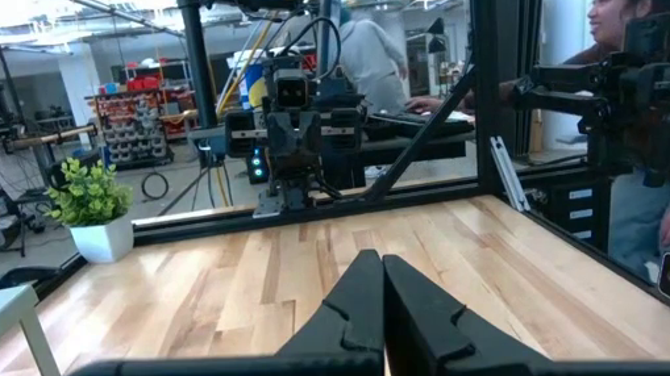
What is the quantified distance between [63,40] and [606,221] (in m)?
5.545

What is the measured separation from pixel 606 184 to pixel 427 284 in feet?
3.989

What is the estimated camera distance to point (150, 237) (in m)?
0.888

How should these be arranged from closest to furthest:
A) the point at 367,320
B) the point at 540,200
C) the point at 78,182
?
the point at 367,320
the point at 78,182
the point at 540,200

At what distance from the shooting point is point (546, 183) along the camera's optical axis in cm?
106.1

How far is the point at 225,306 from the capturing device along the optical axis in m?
0.584

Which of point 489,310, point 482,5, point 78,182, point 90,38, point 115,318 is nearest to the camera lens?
point 489,310

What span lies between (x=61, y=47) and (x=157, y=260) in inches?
204.46

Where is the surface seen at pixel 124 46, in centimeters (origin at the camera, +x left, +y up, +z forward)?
(241.0, 162.0, 495.8)

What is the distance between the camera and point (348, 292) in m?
0.080

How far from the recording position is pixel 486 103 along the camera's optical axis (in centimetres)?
95.7

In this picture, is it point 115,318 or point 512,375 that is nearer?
point 512,375

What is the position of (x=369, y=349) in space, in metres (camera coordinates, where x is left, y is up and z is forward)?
(-0.005, -0.023, 0.060)

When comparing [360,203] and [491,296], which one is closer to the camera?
[491,296]

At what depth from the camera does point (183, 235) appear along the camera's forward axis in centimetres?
90.1

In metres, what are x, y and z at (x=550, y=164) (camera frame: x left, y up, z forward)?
(-0.580, 0.062, 1.125)

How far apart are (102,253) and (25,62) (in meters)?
5.265

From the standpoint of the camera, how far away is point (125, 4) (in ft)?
15.742

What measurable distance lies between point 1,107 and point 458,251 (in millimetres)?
5328

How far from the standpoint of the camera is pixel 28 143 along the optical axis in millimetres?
4453

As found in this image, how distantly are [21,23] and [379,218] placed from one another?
18.014 feet

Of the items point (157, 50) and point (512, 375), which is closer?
point (512, 375)

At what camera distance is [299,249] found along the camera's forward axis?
0.766 metres
